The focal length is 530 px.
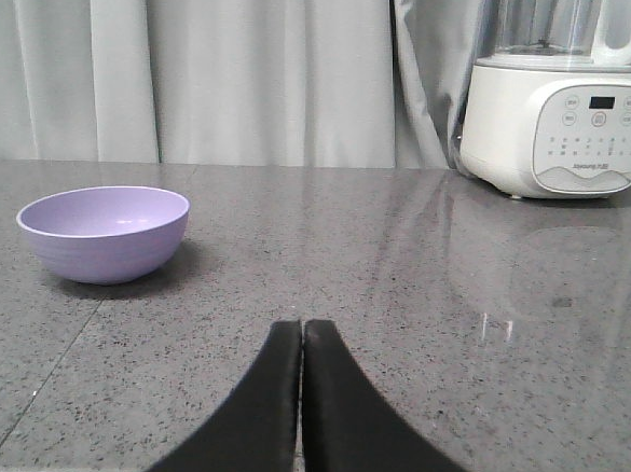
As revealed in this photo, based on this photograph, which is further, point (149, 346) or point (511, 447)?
point (149, 346)

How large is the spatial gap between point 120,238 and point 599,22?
0.629m

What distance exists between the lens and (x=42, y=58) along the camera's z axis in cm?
78.6

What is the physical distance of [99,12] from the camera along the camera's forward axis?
763 mm

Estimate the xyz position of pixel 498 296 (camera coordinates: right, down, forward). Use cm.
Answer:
(15.2, 5.1, 45.1)

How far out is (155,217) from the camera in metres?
0.499

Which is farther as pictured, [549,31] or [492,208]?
[549,31]

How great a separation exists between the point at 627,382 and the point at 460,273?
17.0cm

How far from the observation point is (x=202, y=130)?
2.786ft

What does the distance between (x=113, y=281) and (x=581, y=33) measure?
63.8cm

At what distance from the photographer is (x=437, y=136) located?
0.866 meters

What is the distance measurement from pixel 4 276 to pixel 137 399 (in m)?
0.221

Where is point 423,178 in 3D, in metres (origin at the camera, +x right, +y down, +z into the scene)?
(0.162, -0.087, 0.806)

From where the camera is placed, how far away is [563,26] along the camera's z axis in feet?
2.351

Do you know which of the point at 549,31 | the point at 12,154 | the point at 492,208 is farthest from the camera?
the point at 12,154

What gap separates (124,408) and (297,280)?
0.195 meters

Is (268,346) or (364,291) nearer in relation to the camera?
(268,346)

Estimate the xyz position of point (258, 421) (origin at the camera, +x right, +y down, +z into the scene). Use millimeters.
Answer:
(-8, 27, 77)

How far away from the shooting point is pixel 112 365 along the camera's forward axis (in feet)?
1.118

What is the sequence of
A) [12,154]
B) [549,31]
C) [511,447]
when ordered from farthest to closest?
1. [12,154]
2. [549,31]
3. [511,447]

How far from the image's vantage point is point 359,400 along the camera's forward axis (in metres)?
0.084

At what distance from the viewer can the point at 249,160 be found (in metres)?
0.860

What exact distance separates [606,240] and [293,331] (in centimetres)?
57.1
